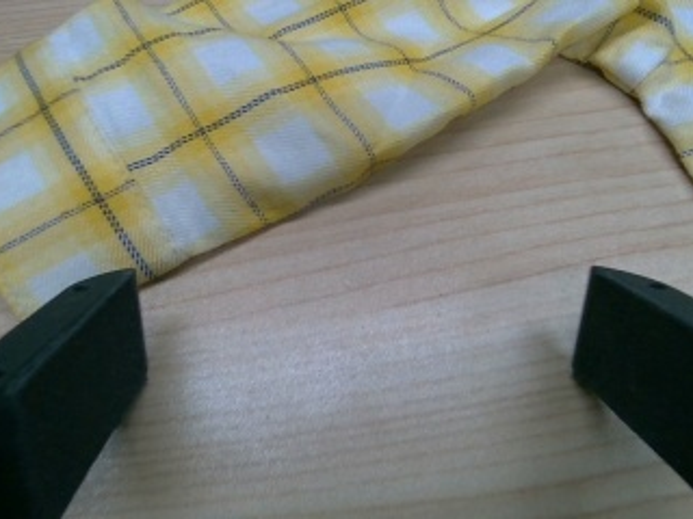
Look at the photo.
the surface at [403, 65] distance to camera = 123 mm
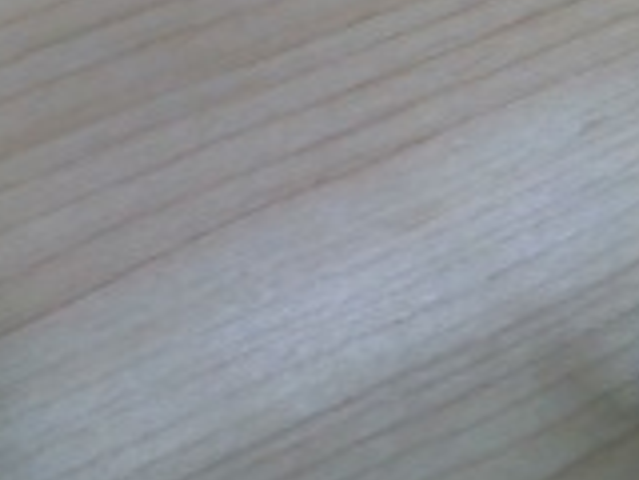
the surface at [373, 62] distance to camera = 127 mm
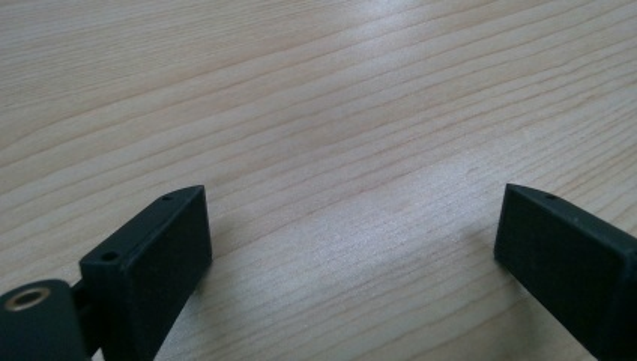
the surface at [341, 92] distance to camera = 129 mm
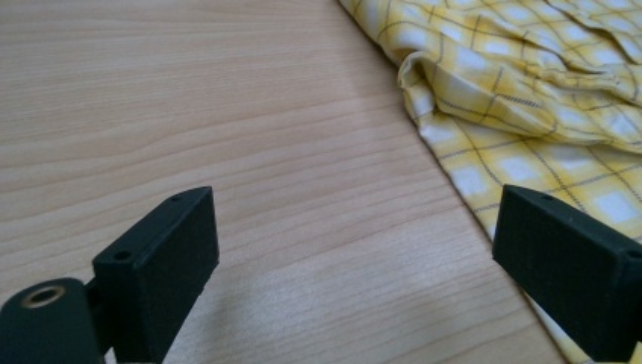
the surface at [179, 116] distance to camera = 157 mm
